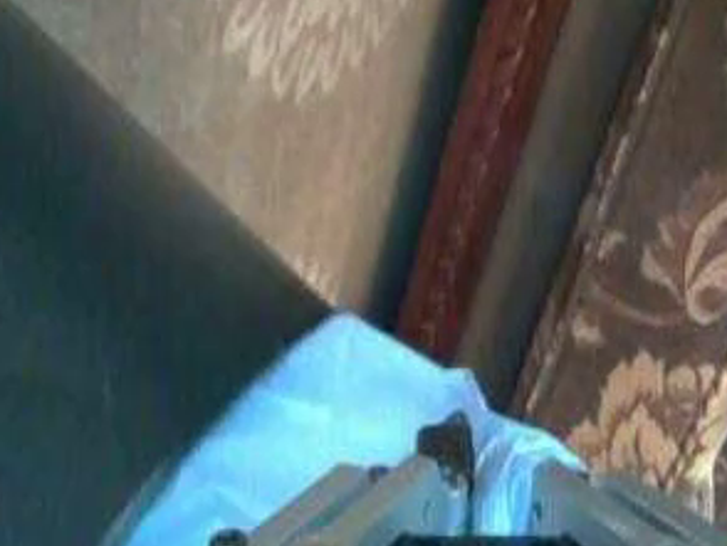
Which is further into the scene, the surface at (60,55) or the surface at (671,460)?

surface at (671,460)

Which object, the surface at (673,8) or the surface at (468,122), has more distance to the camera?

surface at (468,122)

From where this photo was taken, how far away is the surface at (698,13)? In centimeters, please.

66.1

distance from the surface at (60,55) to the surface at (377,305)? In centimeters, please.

87.1

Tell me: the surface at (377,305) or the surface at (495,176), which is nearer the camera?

surface at (495,176)

